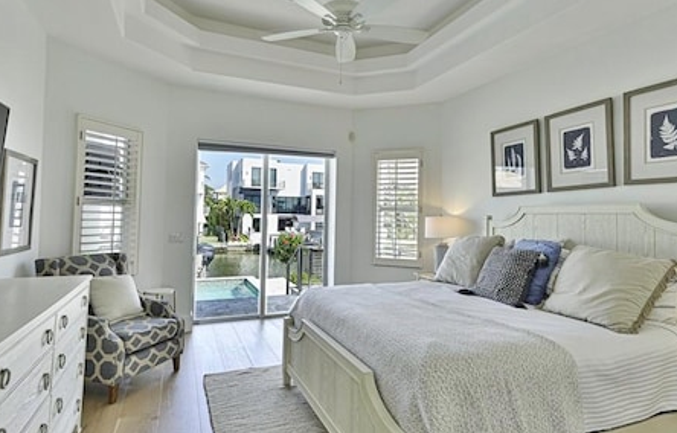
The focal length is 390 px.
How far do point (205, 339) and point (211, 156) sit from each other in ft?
7.36

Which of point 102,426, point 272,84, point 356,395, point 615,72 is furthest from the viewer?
point 272,84

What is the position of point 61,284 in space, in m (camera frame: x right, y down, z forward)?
(-1.59, 0.40, 2.27)

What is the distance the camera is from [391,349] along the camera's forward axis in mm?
1789

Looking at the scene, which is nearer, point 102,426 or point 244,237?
point 102,426

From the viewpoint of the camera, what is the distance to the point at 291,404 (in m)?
2.85

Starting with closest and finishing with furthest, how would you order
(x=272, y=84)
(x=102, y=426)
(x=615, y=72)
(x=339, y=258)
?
(x=102, y=426)
(x=615, y=72)
(x=272, y=84)
(x=339, y=258)

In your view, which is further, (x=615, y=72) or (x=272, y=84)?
(x=272, y=84)

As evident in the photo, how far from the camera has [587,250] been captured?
8.87 ft

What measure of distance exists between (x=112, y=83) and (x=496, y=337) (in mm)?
4227

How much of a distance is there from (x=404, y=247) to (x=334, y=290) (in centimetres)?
249

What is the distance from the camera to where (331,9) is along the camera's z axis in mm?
2611

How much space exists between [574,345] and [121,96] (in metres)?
4.50

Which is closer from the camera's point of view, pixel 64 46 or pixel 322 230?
pixel 64 46

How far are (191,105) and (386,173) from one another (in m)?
2.59

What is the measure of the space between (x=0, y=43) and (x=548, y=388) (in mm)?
3666

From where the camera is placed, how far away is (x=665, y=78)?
2810 millimetres

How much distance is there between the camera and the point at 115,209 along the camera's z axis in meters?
4.14

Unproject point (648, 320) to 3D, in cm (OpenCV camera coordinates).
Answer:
(182, 62, 223)

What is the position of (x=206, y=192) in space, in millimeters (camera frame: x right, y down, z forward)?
(-1665, -282, 5032)

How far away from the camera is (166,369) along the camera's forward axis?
11.5ft

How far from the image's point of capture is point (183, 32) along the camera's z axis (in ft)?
12.9

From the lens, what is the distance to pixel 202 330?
15.5 feet
